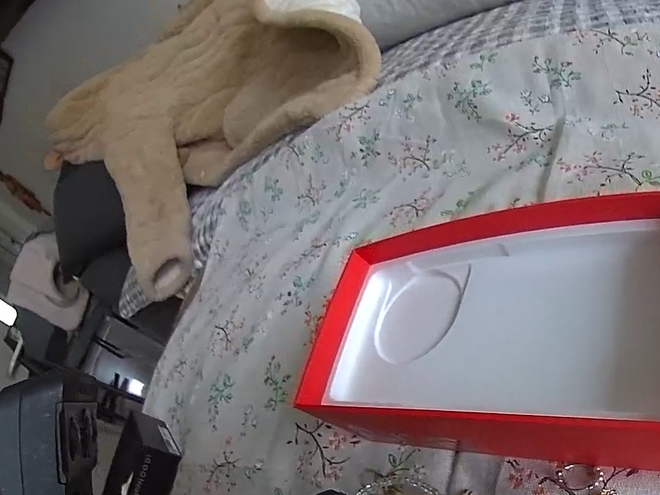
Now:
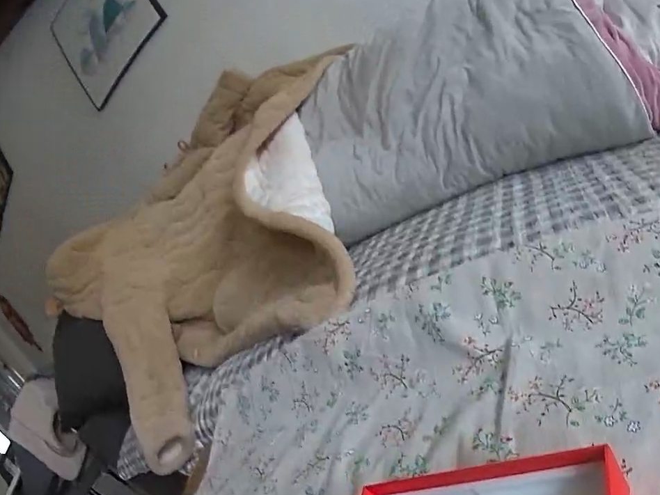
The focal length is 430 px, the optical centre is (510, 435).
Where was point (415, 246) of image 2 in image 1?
[456, 38]
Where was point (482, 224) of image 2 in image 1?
[537, 18]
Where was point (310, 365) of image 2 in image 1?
[320, 156]
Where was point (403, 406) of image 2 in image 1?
[422, 186]
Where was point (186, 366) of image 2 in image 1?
[191, 189]
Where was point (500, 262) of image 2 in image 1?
[557, 43]
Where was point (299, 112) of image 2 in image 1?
out of view
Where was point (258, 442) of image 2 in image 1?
[254, 245]
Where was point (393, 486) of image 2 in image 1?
[391, 248]
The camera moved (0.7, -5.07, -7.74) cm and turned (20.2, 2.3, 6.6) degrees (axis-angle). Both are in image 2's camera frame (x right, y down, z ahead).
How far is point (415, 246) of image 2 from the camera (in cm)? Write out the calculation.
Same point in image 1: (456, 38)
Lens distortion: too large to triangulate
Depth ~ 57.0 cm
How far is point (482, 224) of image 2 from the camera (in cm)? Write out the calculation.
Same point in image 1: (537, 18)
Lens distortion: too large to triangulate
Depth ~ 52.7 cm
